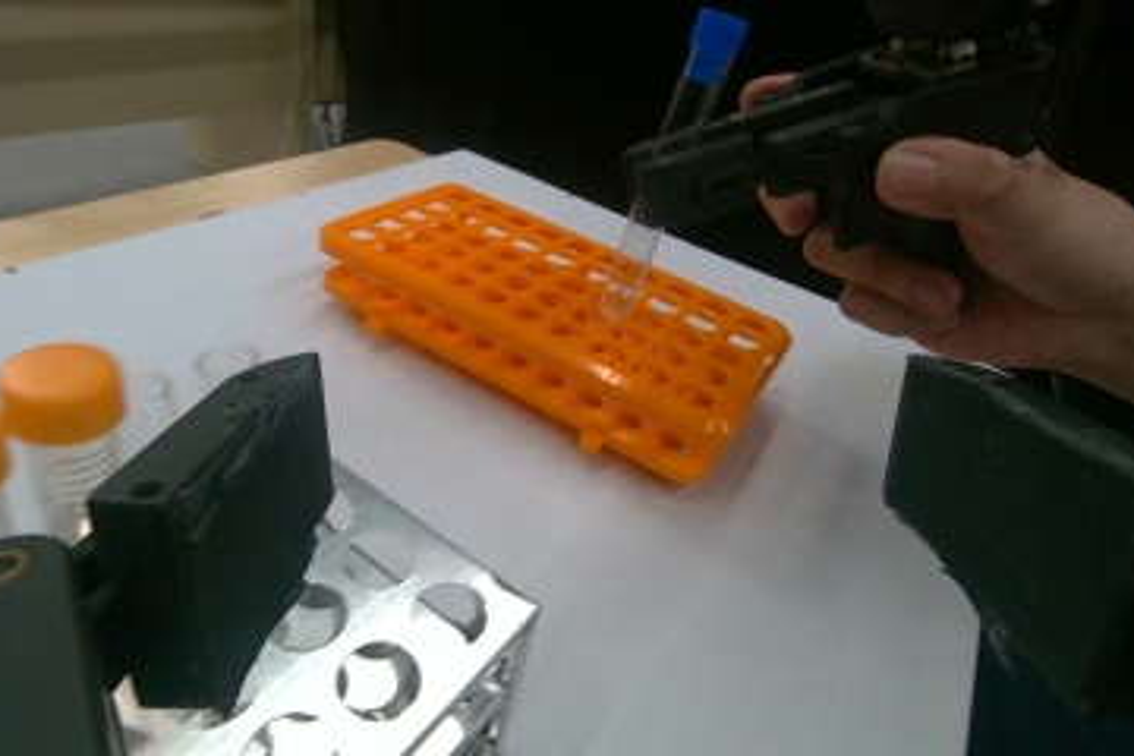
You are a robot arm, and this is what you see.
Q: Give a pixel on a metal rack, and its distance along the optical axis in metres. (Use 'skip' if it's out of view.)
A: (423,631), 0.16 metres
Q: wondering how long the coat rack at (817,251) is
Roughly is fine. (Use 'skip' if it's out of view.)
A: skip
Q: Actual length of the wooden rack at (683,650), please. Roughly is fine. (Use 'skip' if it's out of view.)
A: skip
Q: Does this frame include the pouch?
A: No
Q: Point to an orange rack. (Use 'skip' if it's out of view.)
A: (502,300)
